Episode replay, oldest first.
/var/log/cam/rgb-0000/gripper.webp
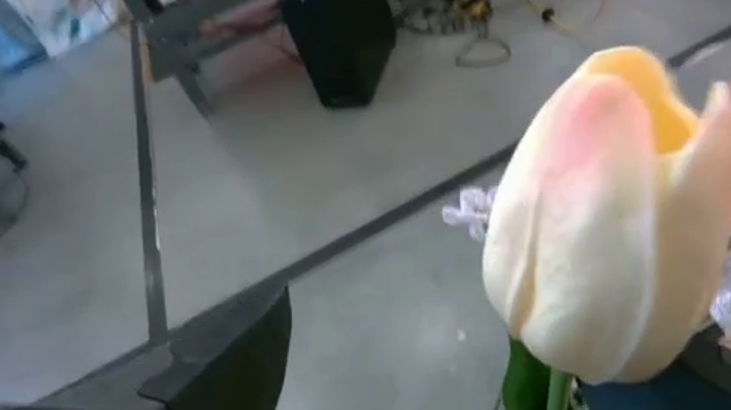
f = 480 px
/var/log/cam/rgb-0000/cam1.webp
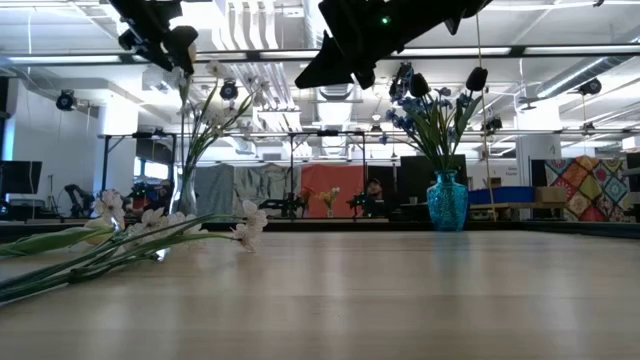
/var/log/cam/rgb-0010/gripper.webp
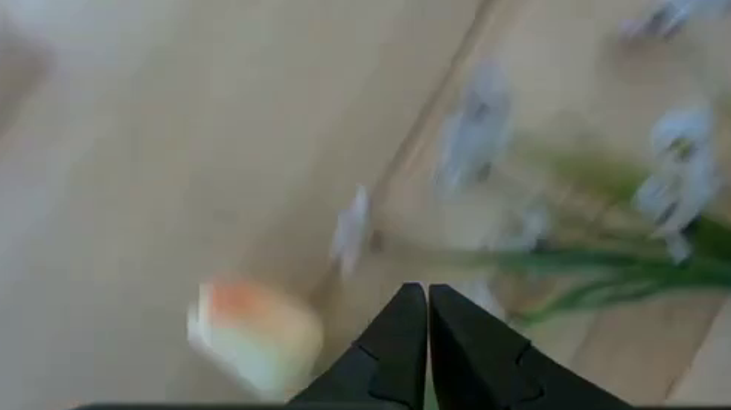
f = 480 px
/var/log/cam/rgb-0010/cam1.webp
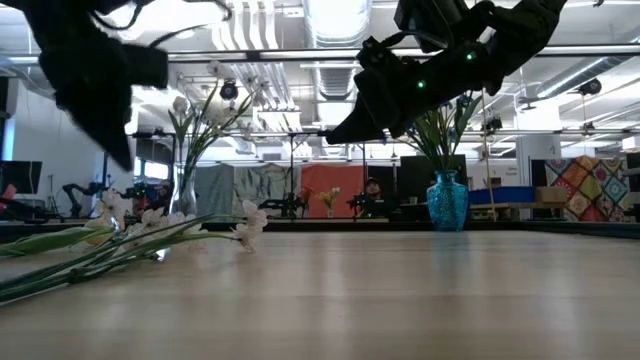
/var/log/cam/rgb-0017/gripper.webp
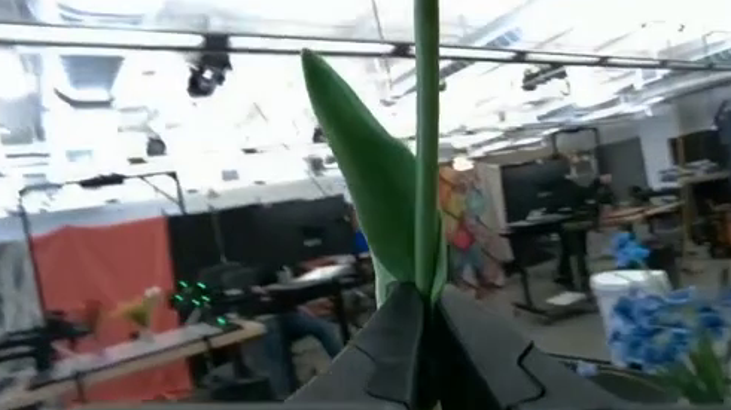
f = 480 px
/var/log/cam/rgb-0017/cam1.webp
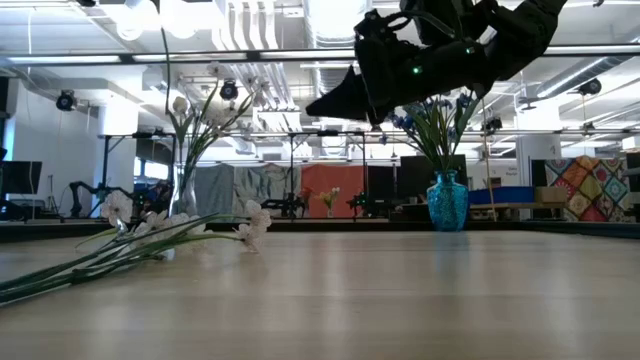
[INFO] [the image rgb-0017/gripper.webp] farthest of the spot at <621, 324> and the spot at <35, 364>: the spot at <35, 364>
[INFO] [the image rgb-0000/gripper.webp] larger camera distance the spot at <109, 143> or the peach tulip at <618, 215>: the spot at <109, 143>
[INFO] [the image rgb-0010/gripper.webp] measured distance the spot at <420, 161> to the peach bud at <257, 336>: 0.09 m
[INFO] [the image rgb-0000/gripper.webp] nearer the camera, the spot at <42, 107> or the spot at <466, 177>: the spot at <466, 177>
